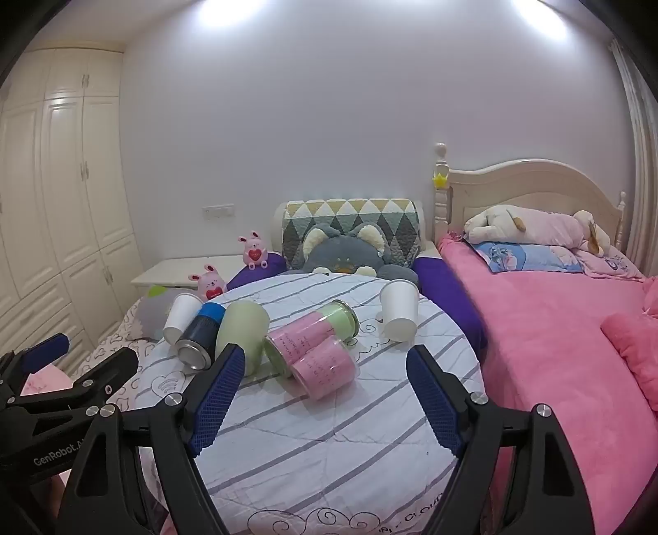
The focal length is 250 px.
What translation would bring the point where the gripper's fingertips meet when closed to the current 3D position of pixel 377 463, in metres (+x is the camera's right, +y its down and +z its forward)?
(0.052, 0.145, 0.073)

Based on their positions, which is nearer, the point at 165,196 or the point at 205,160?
the point at 205,160

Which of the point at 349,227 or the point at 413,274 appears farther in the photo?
the point at 349,227

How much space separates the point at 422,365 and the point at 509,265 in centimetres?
105.0

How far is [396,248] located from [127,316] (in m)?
1.617

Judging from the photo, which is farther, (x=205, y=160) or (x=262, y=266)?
(x=205, y=160)

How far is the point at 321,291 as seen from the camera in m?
0.543

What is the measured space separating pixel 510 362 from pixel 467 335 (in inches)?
6.22

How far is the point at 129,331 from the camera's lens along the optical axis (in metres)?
1.116

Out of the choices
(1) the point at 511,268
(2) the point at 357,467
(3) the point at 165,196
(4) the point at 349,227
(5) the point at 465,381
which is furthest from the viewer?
(3) the point at 165,196

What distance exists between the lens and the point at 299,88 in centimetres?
102.7

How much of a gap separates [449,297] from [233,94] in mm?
1468

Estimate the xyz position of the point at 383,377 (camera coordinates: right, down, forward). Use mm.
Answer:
(77, 128, 313)

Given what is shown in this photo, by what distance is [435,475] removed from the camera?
0.587ft

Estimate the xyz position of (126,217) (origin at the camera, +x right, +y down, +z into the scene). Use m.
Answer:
(-1.588, -0.508, 1.523)

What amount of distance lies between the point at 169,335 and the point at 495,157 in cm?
153.7

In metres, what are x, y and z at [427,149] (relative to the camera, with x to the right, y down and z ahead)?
(0.518, -0.665, 1.076)

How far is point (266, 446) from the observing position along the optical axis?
23.0 centimetres

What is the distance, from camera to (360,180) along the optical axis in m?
1.223

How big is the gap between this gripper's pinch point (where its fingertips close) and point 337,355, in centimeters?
16.6

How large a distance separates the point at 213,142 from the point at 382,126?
0.959 metres

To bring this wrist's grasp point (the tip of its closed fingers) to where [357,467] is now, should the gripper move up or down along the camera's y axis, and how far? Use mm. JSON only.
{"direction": "down", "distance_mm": 148}

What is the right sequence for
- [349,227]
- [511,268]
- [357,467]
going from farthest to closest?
[349,227]
[511,268]
[357,467]

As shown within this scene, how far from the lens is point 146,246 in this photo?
1.663 metres

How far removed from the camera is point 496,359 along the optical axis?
534 millimetres

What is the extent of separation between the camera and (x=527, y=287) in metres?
0.721

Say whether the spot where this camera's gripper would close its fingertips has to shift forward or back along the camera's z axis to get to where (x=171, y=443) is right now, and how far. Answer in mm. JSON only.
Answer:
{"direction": "back", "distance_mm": 77}
